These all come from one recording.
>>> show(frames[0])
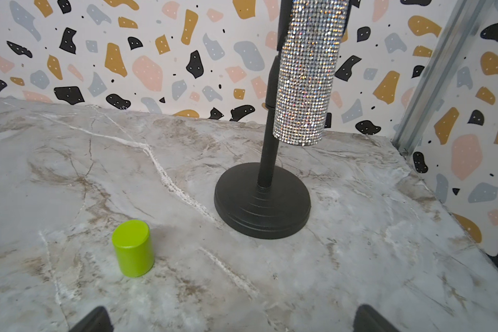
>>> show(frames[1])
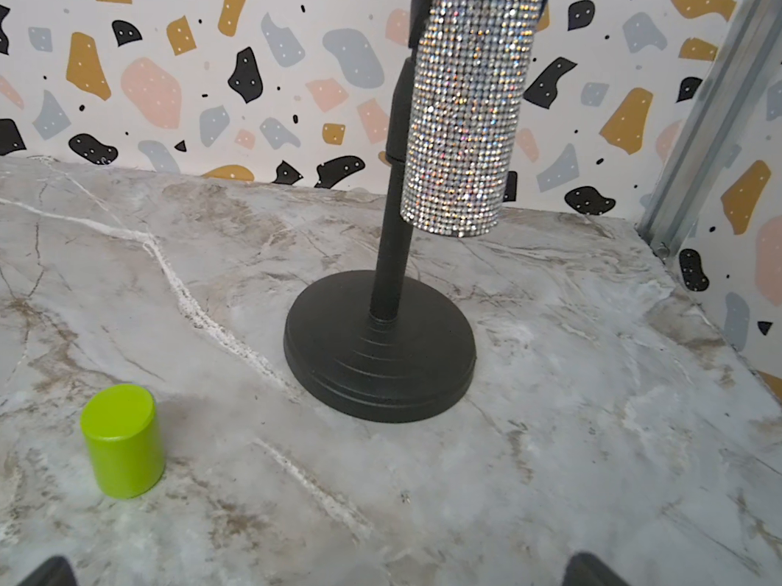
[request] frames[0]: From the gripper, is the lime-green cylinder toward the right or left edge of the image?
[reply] Left.
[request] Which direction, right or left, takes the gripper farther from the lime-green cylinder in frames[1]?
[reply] Right.
